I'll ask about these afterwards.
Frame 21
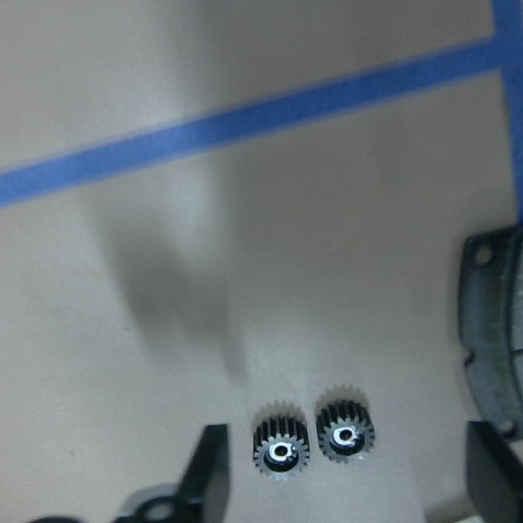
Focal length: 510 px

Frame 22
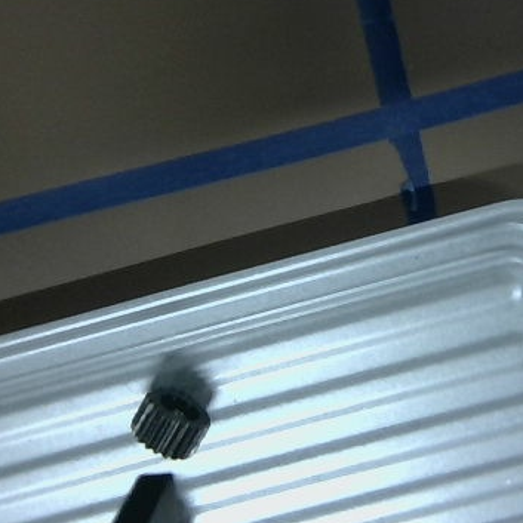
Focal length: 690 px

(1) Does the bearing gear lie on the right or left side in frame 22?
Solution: left
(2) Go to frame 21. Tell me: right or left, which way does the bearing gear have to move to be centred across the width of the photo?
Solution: left
